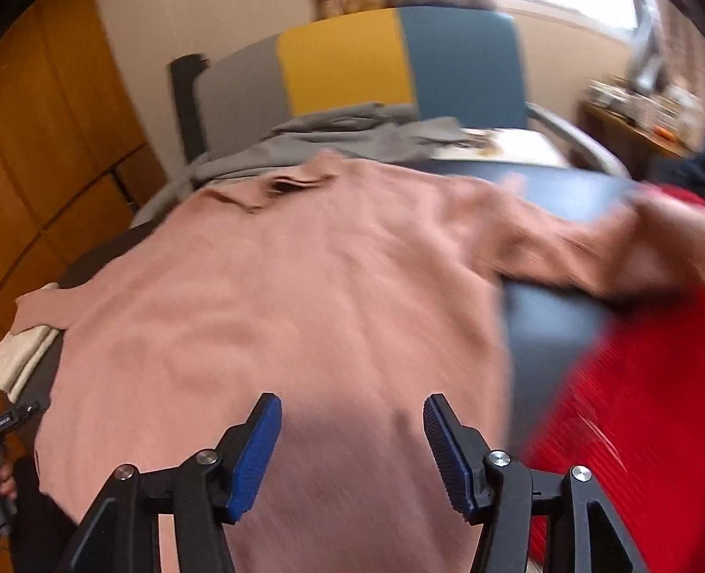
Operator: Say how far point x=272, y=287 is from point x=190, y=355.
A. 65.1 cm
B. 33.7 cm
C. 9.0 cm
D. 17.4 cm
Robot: C. 9.0 cm
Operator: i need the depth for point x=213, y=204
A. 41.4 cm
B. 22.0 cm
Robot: A. 41.4 cm
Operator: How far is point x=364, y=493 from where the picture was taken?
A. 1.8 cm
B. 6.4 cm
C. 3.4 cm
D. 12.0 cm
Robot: D. 12.0 cm
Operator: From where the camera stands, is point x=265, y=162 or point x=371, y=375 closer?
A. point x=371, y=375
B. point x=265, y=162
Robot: A. point x=371, y=375
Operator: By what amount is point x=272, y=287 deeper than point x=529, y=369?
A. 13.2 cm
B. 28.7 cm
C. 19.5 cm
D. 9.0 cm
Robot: D. 9.0 cm
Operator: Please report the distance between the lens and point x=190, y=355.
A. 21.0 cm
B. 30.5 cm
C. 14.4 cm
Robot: A. 21.0 cm
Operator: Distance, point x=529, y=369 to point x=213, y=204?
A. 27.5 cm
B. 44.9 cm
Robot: B. 44.9 cm
